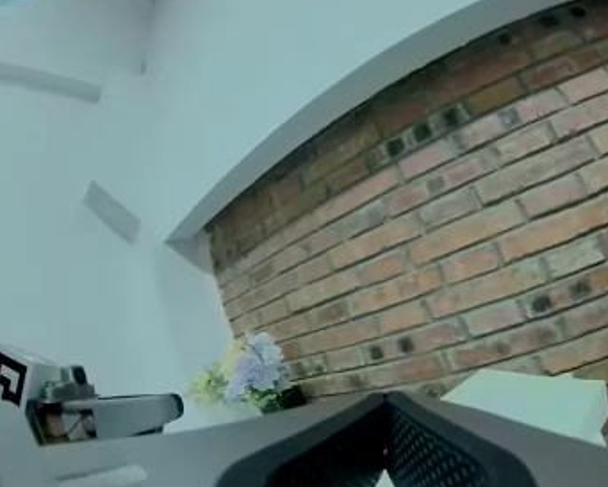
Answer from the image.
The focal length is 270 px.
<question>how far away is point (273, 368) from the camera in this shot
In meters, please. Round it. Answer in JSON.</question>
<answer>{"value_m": 0.56}</answer>
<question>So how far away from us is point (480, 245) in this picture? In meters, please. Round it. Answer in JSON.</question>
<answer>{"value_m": 0.43}</answer>
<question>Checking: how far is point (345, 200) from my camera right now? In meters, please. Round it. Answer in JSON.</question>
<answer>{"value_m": 0.63}</answer>
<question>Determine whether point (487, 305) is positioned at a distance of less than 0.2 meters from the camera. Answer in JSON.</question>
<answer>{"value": false}</answer>
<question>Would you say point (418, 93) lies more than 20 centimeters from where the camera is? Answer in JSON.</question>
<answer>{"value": true}</answer>
